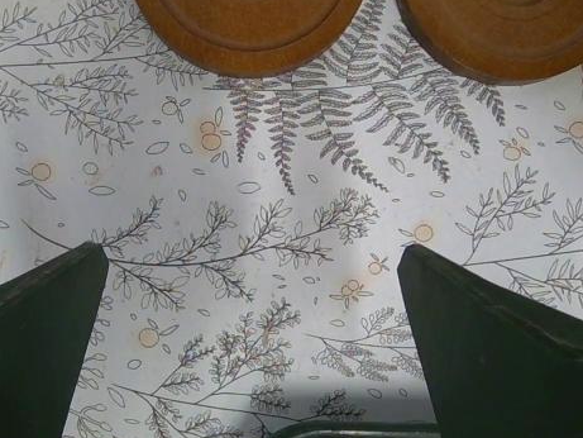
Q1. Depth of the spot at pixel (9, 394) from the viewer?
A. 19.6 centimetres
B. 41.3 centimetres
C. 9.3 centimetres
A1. C

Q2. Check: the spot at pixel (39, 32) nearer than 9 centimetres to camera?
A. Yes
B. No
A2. B

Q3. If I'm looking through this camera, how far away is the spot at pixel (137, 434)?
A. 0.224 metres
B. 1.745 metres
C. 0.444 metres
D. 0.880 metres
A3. A

